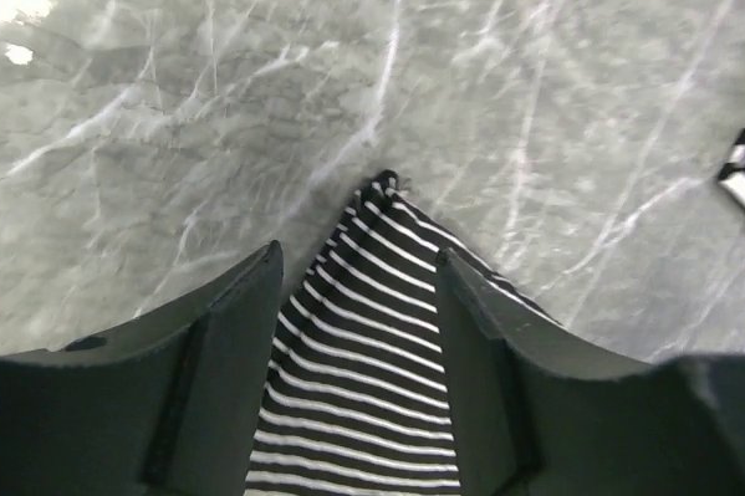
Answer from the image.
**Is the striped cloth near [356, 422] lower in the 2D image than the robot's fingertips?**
Yes.

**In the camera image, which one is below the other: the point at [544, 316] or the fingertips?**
The point at [544, 316] appears below the fingertips in the camera image.

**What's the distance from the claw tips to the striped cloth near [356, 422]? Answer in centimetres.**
17.5 centimetres away.

